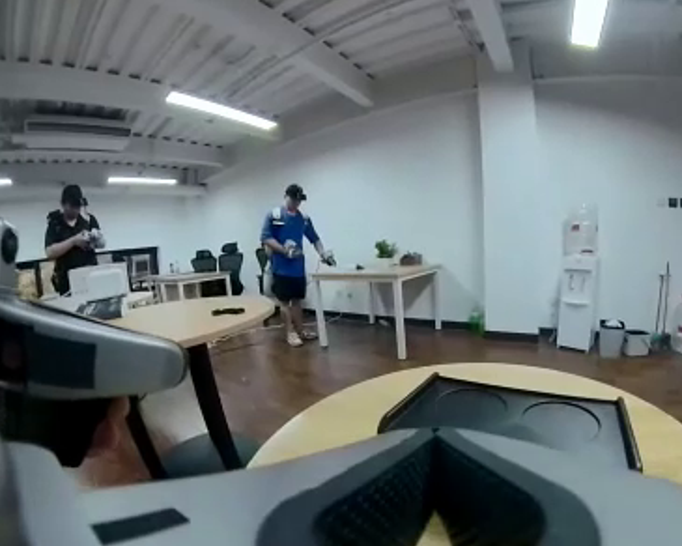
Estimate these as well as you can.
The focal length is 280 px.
Q1. Less than 2 m from the camera: is that where the point at (243,438) is?
Options: Yes | No
A1. Yes

Q2. Looking at this photo, is the point at (667,163) farther from the camera than the point at (387,326)?
Options: No | Yes
A2. No

Q3. I want to know how far the point at (585,445) is from the camera.
Options: 0.05 m | 0.16 m | 0.09 m | 0.03 m
A3. 0.16 m

